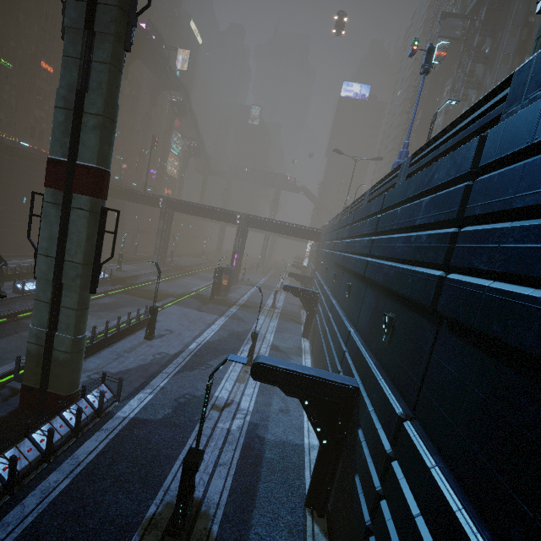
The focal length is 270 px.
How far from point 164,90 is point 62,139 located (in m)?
66.9

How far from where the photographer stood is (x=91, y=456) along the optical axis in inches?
387

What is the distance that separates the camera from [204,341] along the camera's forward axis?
21.6 m

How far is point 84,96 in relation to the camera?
962 cm

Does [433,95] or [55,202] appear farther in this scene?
[433,95]

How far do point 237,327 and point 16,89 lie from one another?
169 feet

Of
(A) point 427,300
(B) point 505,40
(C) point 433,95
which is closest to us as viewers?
(A) point 427,300

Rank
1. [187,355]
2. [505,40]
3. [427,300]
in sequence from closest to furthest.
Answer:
[427,300]
[187,355]
[505,40]

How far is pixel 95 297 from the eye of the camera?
94.1 ft

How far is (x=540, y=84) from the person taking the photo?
461cm

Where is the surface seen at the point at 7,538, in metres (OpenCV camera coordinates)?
(-6.86, 6.99, 7.04)

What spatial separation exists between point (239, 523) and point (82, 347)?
28.3ft

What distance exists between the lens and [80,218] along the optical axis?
10047 millimetres

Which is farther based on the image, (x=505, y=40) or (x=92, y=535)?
(x=505, y=40)

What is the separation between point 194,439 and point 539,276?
41.8 ft

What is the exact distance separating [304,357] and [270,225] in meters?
25.8

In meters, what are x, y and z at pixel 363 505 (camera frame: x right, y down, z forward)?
(2.31, 5.86, 6.76)

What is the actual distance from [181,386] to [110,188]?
140 feet

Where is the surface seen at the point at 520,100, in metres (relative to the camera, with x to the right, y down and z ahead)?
(4.64, -3.16, 5.02)

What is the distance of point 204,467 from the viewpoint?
33.9 feet

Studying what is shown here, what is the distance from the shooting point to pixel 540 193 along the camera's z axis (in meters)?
3.59

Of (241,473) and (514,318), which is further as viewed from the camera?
(241,473)

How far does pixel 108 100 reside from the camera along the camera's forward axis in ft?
31.5
